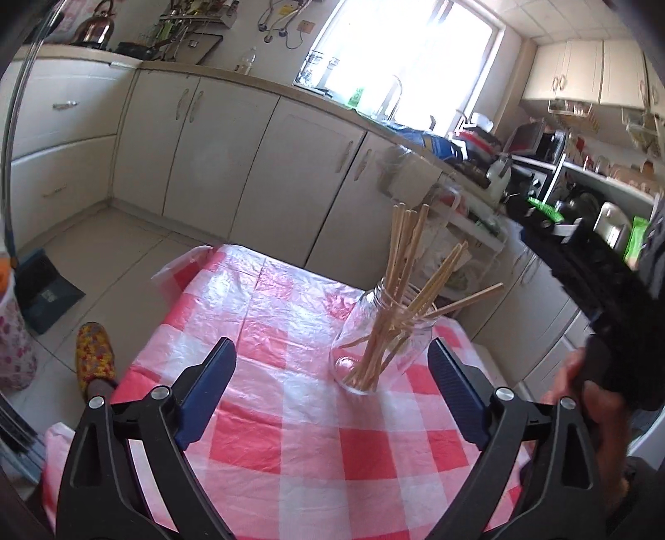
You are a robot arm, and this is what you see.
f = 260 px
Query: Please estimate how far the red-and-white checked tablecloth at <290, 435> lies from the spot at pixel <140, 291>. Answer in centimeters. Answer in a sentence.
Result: Between the red-and-white checked tablecloth at <290, 435> and the spot at pixel <140, 291>, the distance is 82.3cm.
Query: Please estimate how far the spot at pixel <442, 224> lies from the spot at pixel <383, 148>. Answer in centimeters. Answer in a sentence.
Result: Between the spot at pixel <442, 224> and the spot at pixel <383, 148>, the distance is 37.7cm.
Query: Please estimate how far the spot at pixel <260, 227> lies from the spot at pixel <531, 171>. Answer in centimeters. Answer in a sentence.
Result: Between the spot at pixel <260, 227> and the spot at pixel <531, 171>, the distance is 145.1cm.
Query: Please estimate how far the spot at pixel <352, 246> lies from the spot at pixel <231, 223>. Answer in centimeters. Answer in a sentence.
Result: Between the spot at pixel <352, 246> and the spot at pixel <231, 223>, the distance is 54.6cm.
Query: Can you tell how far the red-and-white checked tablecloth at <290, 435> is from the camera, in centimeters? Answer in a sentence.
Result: The red-and-white checked tablecloth at <290, 435> sits 18.3cm from the camera.
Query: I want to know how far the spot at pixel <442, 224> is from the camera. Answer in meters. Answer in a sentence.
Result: Seen from the camera, the spot at pixel <442, 224> lies at a depth of 0.873m.
